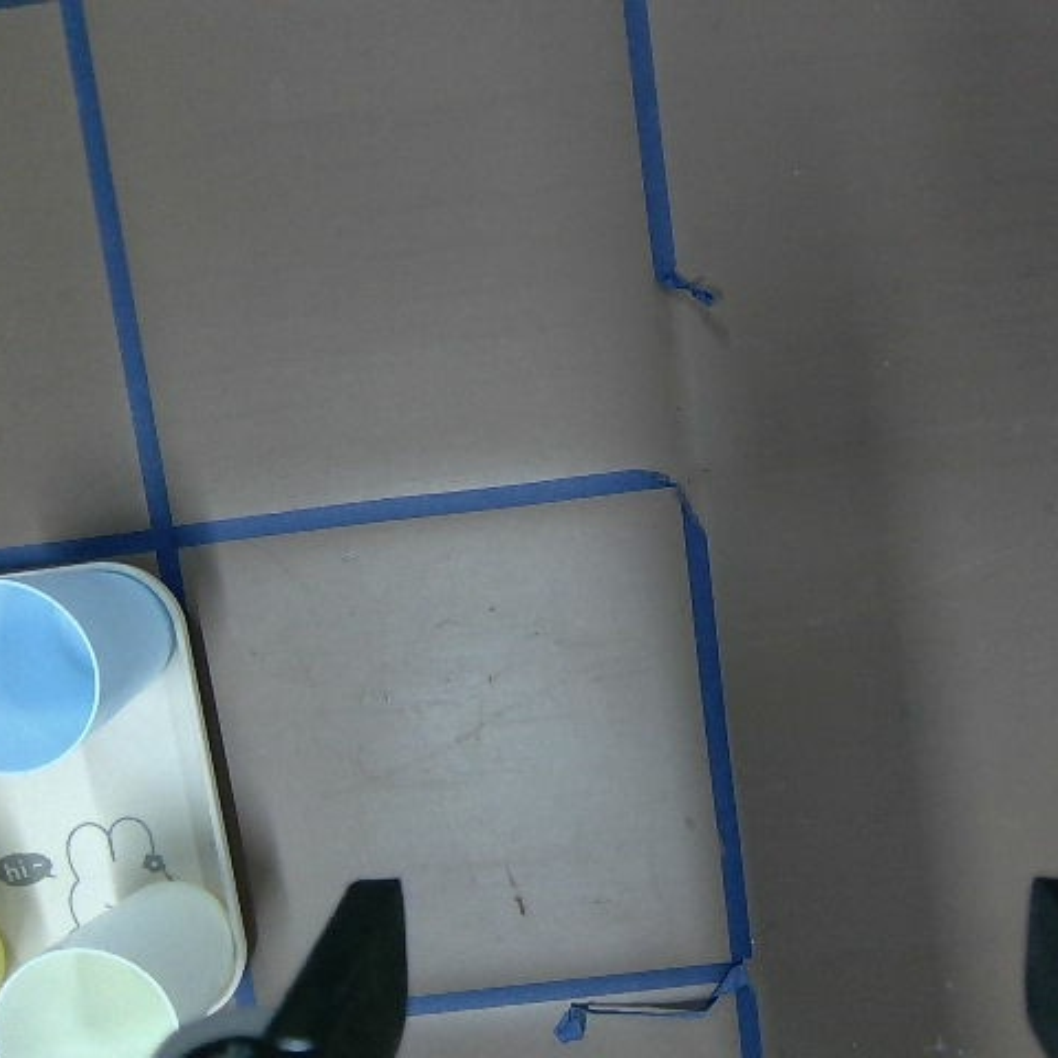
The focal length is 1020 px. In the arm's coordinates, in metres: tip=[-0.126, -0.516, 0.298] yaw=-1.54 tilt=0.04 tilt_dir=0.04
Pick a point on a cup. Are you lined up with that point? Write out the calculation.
Cup: at (47, 651)
Spot straight below the gripper: (680, 606)
Gap right in the image: about -0.287 m
Gap up in the image: about -0.013 m
Image right, in the arm's axes = (cos(yaw), sin(yaw)) = (cos(-1.54), sin(-1.54)) = (0.031, -1.000)
Image up, in the arm's axes = (-sin(yaw), cos(yaw)) = (1.000, 0.031)
Move = gap right * image right + gap up * image up = -0.287 * (0.031, -1.000) + (-0.013) * (1.000, 0.031) = (-0.022, 0.287) m
Goal = tip + move = (-0.126, -0.516) + (-0.022, 0.287) = (-0.148, -0.229) m
Distance to move = sqrt((-0.022)^2 + 0.287^2) = 0.288 m
Lined up (within 0.02 m)? 0.288 >= 0.02, so no
